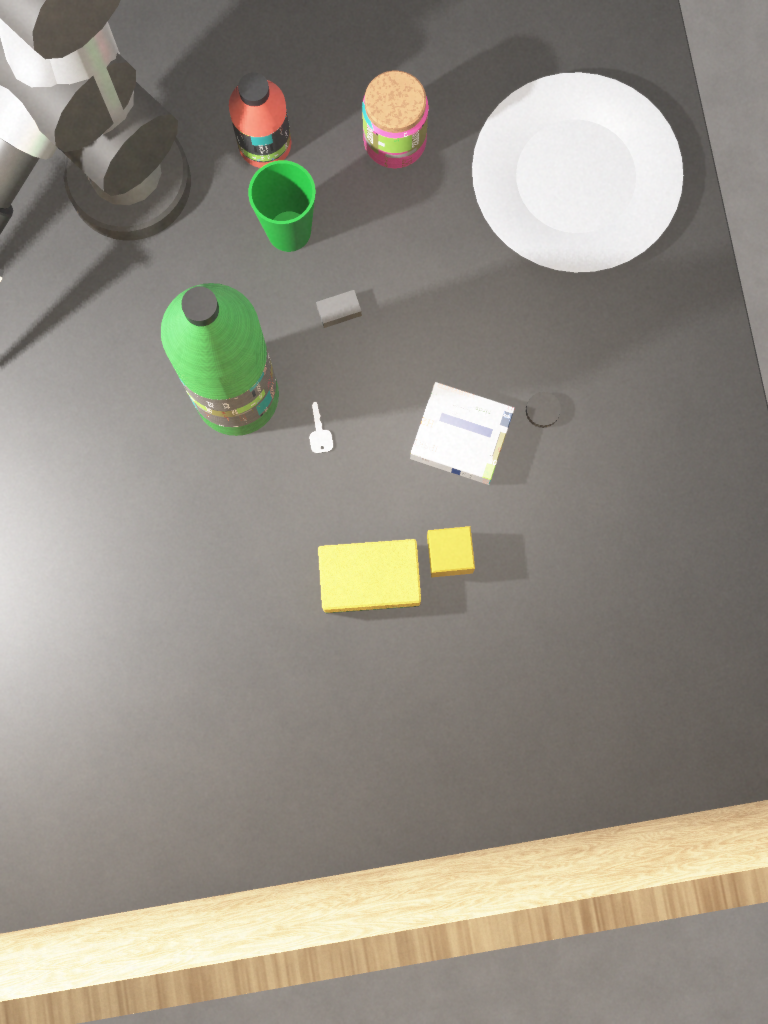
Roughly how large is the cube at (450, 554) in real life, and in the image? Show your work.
Actual size ≈ 4.6 cm
Endpoints: (448, 528), (453, 574)
Size in pixels = √((453 − 448)² + (574 − 528)²) = 46 px
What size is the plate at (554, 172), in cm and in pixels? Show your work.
Actual size ≈ 22.1 cm
Endpoints: (473, 172), (682, 172)
Size in pixels = 682 − 473 = 209 px
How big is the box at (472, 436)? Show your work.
Actual size ≈ 8.5 cm
Endpoints: (422, 419), (501, 446)
Size in pixels = √((501 − 422)² + (446 − 419)²) = 83 px
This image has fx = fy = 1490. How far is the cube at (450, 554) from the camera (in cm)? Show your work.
Distance from the camera = focal length × actual size / size in pixels = 1490 × 4.6 / 46 = 149.0 cm
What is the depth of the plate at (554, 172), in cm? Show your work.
Distance from the camera = focal length × actual size / size in pixels = 1490 × 22.1 / 209 = 157.6 cm
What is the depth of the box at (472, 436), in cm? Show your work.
Distance from the camera = focal length × actual size / size in pixels = 1490 × 8.5 / 83 = 152.6 cm
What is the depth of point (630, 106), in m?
1.592
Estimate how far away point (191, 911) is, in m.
1.325
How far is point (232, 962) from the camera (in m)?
0.884
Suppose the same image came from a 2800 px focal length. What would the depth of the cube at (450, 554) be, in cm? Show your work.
Distance from the camera = focal length × actual size / size in pixels = 2800 × 4.6 / 46 = 280.0 cm
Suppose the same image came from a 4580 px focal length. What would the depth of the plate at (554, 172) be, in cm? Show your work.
Distance from the camera = focal length × actual size / size in pixels = 4580 × 22.1 / 209 = 484.3 cm
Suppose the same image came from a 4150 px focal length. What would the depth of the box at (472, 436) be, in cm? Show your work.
Distance from the camera = focal length × actual size / size in pixels = 4150 × 8.5 / 83 = 425.0 cm
